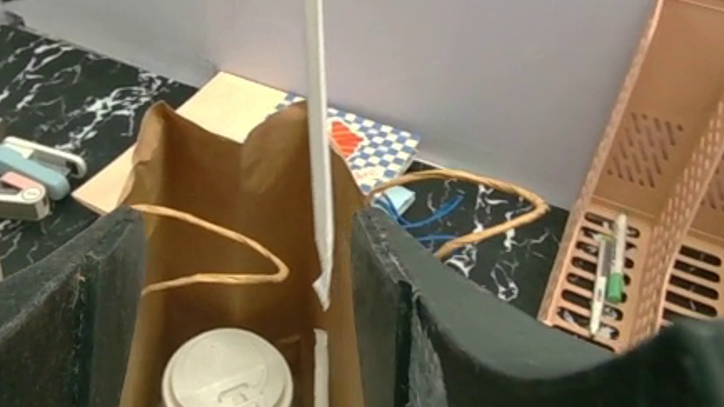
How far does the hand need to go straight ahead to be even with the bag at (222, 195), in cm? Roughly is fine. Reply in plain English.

That'd be 17 cm.

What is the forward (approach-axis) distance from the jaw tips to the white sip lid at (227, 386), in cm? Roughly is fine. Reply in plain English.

Around 10 cm forward.

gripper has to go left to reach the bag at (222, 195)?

yes

